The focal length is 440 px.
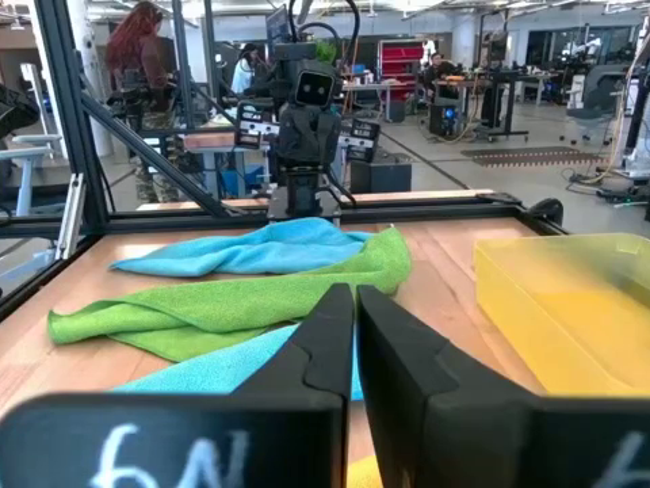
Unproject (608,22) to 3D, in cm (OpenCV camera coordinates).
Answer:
(291.9, -228.4, 459.2)

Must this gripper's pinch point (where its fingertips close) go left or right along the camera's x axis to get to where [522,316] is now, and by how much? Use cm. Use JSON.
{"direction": "right", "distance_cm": 16.7}

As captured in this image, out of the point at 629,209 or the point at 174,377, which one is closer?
the point at 174,377

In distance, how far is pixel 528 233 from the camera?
691 mm

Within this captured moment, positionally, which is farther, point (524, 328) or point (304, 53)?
point (304, 53)

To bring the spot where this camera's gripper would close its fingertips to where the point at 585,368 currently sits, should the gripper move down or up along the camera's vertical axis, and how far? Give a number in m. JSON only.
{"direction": "down", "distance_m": 0.067}

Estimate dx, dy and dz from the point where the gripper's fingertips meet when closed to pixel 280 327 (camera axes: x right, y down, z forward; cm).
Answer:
(-5.3, 6.8, 34.6)

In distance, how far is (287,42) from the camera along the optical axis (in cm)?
59.5

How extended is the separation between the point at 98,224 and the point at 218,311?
1.298 ft

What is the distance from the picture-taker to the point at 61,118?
0.651 metres

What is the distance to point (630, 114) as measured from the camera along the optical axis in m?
3.865

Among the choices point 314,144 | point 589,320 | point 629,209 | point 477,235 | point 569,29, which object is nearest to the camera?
point 589,320

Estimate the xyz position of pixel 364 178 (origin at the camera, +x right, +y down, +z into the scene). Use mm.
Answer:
(201, -337, 2263)

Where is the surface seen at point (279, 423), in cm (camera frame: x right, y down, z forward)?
(-0.4, 1.4, 3.4)

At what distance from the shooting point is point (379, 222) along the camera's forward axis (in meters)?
0.761

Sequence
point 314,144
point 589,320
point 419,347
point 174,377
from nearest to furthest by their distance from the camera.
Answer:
point 419,347
point 174,377
point 589,320
point 314,144

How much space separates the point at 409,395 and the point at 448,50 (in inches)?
214.59

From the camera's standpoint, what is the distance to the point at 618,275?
503 millimetres

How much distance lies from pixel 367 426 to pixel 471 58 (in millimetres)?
5261

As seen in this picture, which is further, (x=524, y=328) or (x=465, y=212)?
(x=465, y=212)

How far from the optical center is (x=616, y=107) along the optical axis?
4097 mm

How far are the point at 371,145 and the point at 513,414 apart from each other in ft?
1.923

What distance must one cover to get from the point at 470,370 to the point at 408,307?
425 millimetres

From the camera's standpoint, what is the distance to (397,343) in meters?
0.077

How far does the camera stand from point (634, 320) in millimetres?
443

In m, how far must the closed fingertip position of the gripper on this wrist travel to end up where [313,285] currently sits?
0.371

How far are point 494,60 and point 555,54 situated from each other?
0.648m
